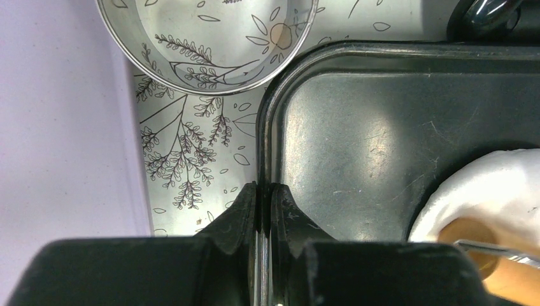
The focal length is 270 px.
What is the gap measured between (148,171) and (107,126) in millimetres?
29

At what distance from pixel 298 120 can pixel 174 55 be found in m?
0.07

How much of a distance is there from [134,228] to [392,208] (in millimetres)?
155

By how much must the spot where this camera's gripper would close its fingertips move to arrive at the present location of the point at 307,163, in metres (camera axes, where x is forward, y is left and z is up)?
(0.004, -0.022, 0.015)

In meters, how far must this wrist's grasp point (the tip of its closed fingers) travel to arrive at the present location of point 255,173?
0.01

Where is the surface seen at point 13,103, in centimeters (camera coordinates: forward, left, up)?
(11.7, 11.1, 2.3)

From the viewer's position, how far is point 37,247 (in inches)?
5.60

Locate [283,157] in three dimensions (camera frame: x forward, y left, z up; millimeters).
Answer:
(149, -7, -1)

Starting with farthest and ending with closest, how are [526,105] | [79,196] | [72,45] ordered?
1. [526,105]
2. [79,196]
3. [72,45]

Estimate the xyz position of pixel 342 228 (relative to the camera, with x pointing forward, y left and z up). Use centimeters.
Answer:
(17.5, -4.6, -4.6)

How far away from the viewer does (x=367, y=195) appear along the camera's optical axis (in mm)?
168

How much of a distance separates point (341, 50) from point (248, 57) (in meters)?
0.04

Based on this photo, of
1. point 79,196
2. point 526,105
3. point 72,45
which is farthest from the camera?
point 526,105

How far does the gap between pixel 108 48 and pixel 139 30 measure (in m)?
0.01

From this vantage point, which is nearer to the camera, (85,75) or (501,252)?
(85,75)

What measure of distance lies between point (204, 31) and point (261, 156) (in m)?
0.06

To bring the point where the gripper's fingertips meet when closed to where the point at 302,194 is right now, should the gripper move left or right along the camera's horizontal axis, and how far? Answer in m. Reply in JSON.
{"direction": "right", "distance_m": 0.020}

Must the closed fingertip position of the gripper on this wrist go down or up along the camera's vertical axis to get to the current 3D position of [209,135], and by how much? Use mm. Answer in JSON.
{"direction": "up", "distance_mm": 29}

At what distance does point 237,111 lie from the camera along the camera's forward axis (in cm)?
13.8

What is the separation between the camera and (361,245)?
3.3cm

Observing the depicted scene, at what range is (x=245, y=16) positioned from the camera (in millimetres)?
122

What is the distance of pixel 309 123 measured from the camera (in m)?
0.14

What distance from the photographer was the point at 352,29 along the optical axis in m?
0.13

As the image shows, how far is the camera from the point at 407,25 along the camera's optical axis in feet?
0.45

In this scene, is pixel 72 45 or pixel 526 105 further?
pixel 526 105

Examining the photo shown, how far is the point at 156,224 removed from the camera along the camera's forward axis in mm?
154

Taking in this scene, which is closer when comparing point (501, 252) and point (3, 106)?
point (3, 106)
